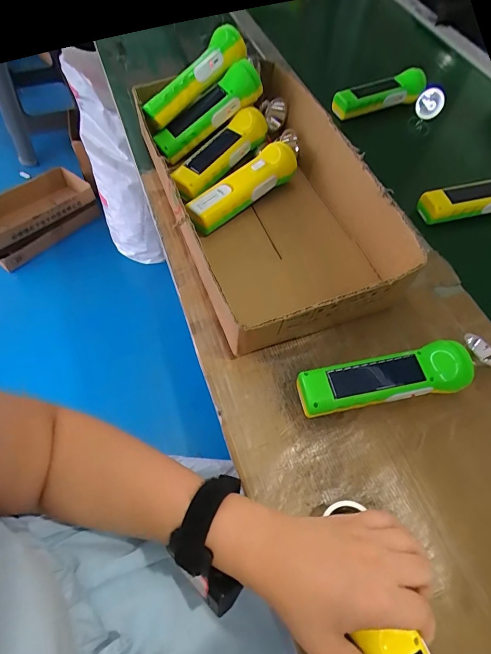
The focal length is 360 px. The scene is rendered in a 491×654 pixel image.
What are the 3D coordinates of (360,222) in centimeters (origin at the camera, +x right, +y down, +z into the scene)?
(14.4, -13.1, 45.3)

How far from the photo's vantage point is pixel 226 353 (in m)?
0.390

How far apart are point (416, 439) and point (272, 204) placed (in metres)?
0.330

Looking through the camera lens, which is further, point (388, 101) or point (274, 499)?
point (388, 101)

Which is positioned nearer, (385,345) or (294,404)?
(294,404)

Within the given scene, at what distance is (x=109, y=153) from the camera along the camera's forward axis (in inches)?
44.30

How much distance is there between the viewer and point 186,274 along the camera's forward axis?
437 mm

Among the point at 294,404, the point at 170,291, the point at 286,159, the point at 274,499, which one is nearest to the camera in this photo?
the point at 274,499

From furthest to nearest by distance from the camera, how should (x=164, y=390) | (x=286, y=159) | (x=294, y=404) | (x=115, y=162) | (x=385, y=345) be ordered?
(x=164, y=390) > (x=115, y=162) > (x=286, y=159) > (x=385, y=345) > (x=294, y=404)

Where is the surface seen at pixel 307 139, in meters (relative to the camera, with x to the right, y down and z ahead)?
(0.088, -0.265, 0.512)

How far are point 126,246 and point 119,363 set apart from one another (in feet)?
2.302

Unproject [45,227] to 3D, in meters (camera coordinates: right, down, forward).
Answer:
(-0.680, -0.337, 1.231)

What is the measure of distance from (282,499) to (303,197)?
1.246 feet

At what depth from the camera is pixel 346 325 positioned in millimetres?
407

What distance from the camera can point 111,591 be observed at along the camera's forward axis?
301mm

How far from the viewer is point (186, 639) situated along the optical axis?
0.314 metres

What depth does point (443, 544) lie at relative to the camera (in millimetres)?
318

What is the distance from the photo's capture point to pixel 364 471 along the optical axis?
34.0 centimetres

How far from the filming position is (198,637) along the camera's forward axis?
319 millimetres

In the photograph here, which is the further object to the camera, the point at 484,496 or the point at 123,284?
the point at 123,284

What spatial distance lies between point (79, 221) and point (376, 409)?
1.301m

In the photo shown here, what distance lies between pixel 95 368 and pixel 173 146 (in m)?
1.554

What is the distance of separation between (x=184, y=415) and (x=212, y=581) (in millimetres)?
1441
